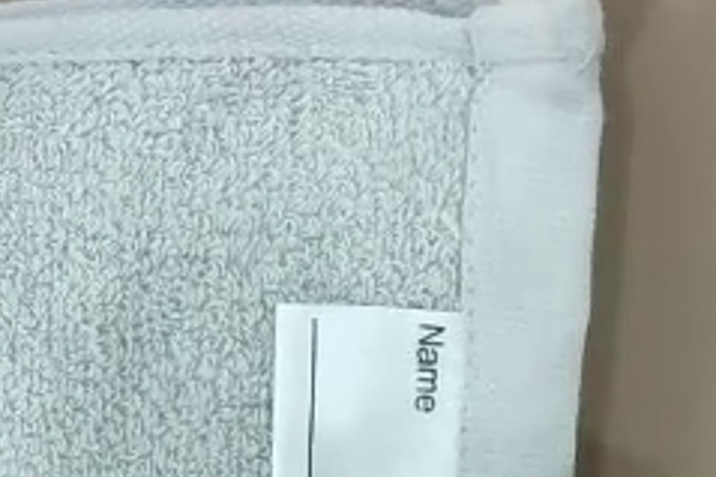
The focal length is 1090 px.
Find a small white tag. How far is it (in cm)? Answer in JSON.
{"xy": [366, 379], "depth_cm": 15.6}
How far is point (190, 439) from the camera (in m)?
0.166
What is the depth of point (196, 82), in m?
0.155
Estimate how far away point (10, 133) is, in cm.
16.4
